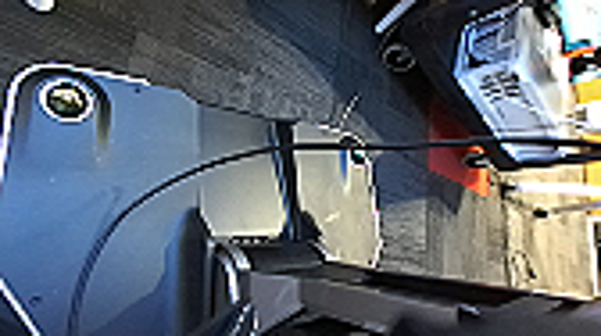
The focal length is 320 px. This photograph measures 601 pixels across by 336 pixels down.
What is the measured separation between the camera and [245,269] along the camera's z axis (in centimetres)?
41.1

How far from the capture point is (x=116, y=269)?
406mm

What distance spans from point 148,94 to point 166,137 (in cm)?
7.1

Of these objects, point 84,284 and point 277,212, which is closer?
point 84,284

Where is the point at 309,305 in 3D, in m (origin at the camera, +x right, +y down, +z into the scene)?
(0.014, 0.140, 0.349)

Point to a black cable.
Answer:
[255,151]

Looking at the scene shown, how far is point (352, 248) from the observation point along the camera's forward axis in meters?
0.677

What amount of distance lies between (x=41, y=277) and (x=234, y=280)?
216 millimetres

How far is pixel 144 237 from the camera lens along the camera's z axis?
43.4cm

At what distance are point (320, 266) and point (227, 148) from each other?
0.903 feet

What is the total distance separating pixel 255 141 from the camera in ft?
2.086

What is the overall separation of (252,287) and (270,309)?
0.035 m

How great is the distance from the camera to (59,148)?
1.293 ft

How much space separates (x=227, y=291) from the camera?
1.358 feet

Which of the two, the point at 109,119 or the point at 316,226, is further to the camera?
the point at 316,226

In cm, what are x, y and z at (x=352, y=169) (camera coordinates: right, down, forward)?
(12.9, -1.6, 74.1)

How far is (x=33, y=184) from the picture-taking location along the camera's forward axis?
37.1 centimetres
